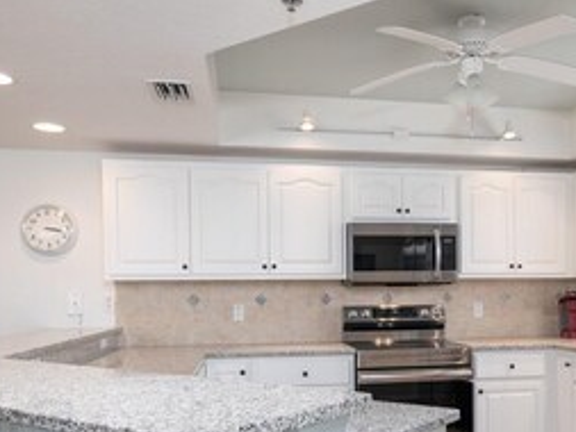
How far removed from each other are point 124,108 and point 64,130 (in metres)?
0.66

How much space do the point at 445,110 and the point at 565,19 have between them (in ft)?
6.87

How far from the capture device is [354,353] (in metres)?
3.76

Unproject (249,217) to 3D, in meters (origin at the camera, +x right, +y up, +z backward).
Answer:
(-0.23, -0.03, -4.12)

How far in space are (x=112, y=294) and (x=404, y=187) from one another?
2.09 meters

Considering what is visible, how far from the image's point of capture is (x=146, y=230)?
409cm

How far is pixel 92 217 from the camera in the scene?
4.32 meters

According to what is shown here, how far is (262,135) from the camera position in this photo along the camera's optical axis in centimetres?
415

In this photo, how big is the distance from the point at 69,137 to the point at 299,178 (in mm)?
1397

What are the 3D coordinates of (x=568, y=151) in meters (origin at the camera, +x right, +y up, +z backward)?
(2.01, 0.46, -4.23)

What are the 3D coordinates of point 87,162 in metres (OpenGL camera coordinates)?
(-1.27, 0.31, -4.34)

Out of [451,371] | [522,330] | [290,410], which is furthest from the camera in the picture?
[522,330]

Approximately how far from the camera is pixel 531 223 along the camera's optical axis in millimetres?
4227

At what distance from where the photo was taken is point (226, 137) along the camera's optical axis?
415cm

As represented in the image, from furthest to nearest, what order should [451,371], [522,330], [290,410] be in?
[522,330]
[451,371]
[290,410]

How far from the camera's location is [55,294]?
4236 mm

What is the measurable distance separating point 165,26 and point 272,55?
1.28 meters

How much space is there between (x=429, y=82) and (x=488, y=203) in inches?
38.7

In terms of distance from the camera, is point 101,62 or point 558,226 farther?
point 558,226

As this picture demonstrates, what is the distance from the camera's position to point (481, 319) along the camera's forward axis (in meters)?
4.42

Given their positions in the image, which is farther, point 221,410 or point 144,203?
point 144,203

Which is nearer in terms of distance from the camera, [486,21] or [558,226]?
[486,21]

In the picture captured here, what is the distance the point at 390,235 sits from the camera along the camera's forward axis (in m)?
4.07
